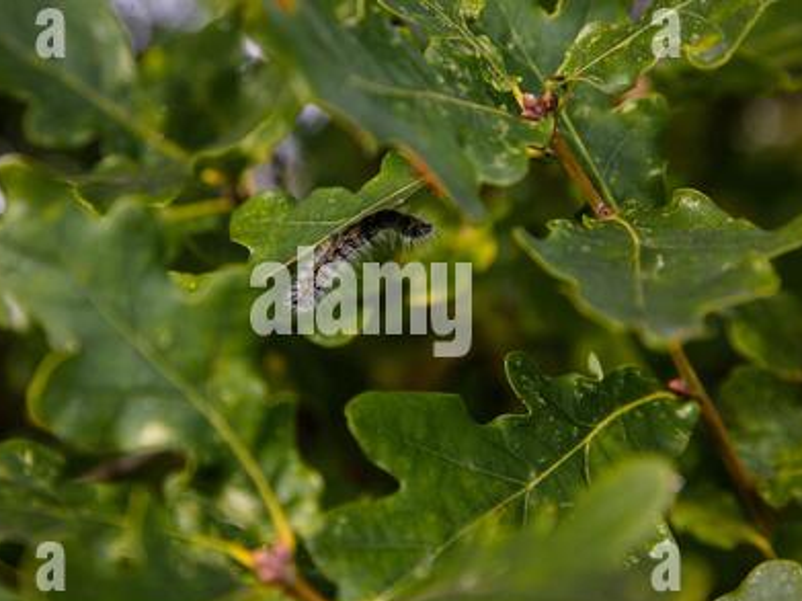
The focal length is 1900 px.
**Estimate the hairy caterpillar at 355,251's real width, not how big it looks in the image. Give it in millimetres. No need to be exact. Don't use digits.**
Six millimetres

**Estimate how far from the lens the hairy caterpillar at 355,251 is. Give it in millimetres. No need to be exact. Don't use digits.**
Three hundred seventy-eight millimetres

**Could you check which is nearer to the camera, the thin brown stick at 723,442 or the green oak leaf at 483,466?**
The green oak leaf

